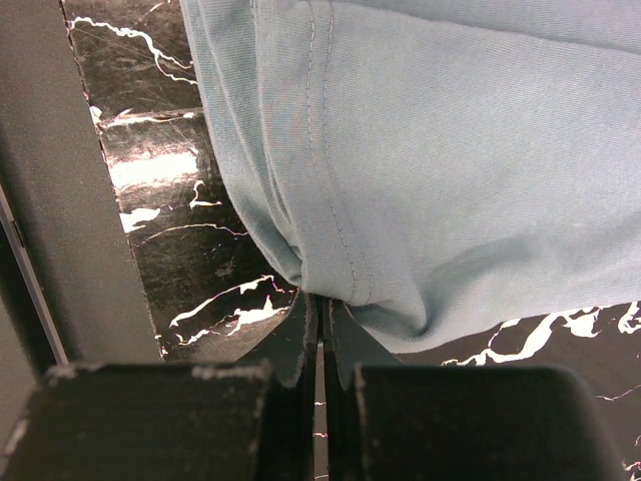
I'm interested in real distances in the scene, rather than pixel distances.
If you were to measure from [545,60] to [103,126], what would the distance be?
0.509 feet

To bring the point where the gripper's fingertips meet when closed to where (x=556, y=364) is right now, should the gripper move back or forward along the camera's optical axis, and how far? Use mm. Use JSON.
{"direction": "forward", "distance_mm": 54}

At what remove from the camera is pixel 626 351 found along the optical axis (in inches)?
8.36

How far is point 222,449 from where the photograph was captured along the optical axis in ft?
0.098

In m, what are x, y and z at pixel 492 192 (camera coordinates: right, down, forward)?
(0.065, -0.020, 0.150)

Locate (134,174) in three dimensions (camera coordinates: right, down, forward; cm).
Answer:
(-6.5, -2.4, 13.3)

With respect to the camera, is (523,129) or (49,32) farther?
(523,129)

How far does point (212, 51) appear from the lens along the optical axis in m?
0.120

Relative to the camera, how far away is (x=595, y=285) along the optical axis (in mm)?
171

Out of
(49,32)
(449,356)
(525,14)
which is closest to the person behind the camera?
(49,32)

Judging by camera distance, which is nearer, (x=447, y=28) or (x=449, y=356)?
(x=447, y=28)

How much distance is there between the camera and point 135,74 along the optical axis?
12.4cm

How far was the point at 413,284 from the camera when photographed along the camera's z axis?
5.84 inches

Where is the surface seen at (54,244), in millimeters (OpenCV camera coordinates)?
(-93, 0, 134)

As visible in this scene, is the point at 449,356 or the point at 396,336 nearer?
the point at 396,336

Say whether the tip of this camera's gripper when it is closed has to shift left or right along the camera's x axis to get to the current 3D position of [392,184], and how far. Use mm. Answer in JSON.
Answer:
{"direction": "right", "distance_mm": 26}

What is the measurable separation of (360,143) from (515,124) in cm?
6.0

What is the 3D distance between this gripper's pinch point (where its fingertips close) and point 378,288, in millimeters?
23

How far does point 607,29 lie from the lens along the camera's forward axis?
0.142m

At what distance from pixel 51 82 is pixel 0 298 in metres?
0.075

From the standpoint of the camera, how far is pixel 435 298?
0.508ft

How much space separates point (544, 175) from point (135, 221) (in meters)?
0.154

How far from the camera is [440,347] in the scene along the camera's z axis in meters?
0.183

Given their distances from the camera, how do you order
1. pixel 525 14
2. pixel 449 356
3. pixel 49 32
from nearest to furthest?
pixel 49 32 → pixel 525 14 → pixel 449 356

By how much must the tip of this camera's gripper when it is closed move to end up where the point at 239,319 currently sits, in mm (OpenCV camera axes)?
(-32, 10, 8)

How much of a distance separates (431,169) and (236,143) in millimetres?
70
